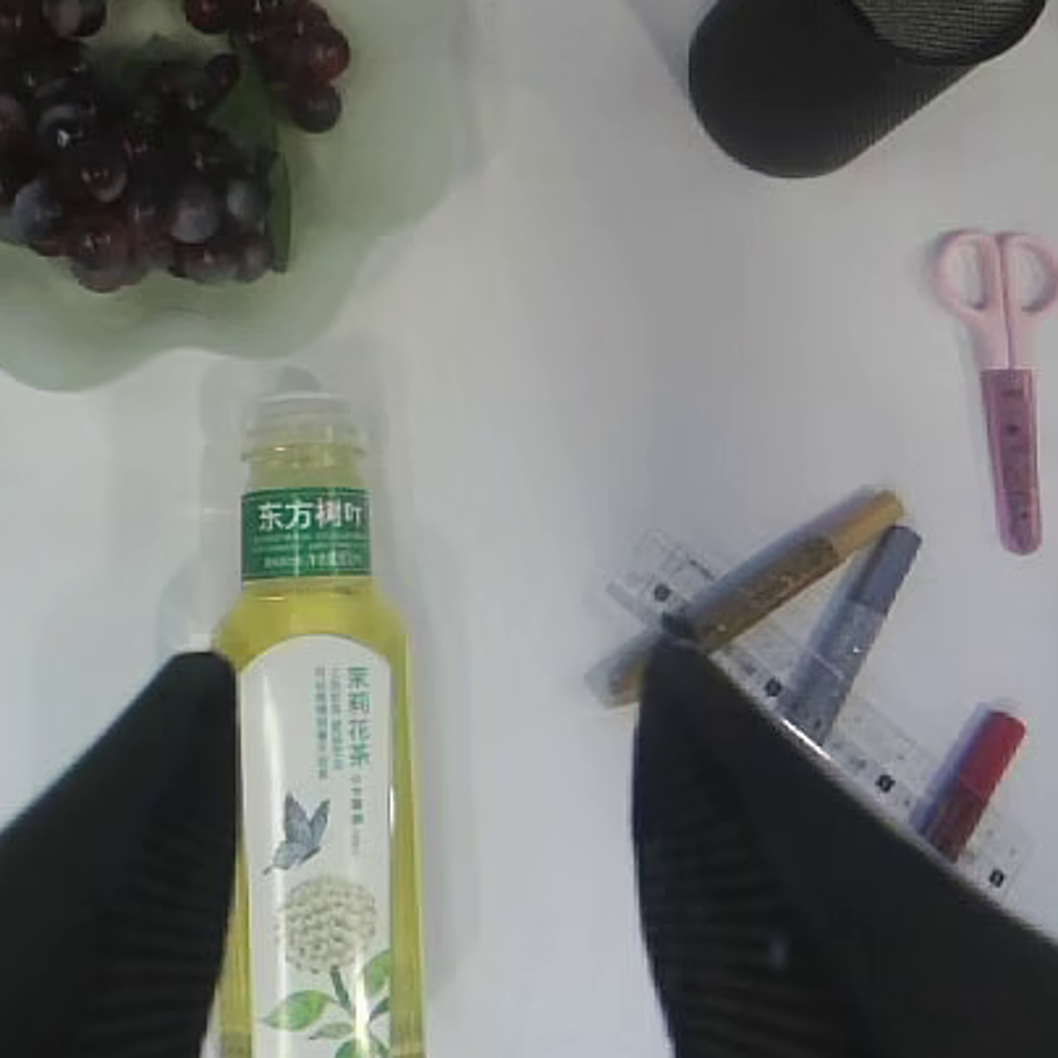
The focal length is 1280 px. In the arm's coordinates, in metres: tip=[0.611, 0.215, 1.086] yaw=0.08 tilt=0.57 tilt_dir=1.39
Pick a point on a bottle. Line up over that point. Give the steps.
Bottle: pixel (323, 975)
Where the gripper would land: (274, 670)
Gap right in the image ≈ 0.016 m
Gap up in the image ≈ -0.082 m
Image right, in the arm's axes = (cos(yaw), sin(yaw)) = (cos(0.08), sin(0.08)) = (0.997, 0.080)
Image up, in the arm's axes = (-sin(yaw), cos(yaw)) = (-0.080, 0.997)
Move = gap right · image right + gap up · image up = 0.016 · (0.997, 0.080) + (-0.082) · (-0.080, 0.997) = (0.023, -0.080) m
Target = tip + move = (0.611, 0.215) + (0.023, -0.080) = (0.634, 0.135) m
Distance to move = √(0.023² + (-0.080)²) = 0.083 m
Lined up already (within 0.02 m)? 0.083 ≥ 0.02, so no
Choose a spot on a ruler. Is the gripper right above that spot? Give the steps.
Ruler: pixel (865, 747)
Where the gripper would land: (274, 670)
Gap right in the image ≈ 0.209 m
Gap up in the image ≈ -0.026 m
Image right, in the arm's axes = (cos(yaw), sin(yaw)) = (cos(0.08), sin(0.08)) = (0.997, 0.080)
Image up, in the arm's axes = (-sin(yaw), cos(yaw)) = (-0.080, 0.997)
Move = gap right · image right + gap up · image up = 0.209 · (0.997, 0.080) + (-0.026) · (-0.080, 0.997) = (0.210, -0.009) m
Target = tip + move = (0.611, 0.215) + (0.210, -0.009) = (0.821, 0.206) m
Distance to move = √(0.210² + (-0.009)²) = 0.210 m
Lined up (within 0.02 m)? 0.210 ≥ 0.02, so no
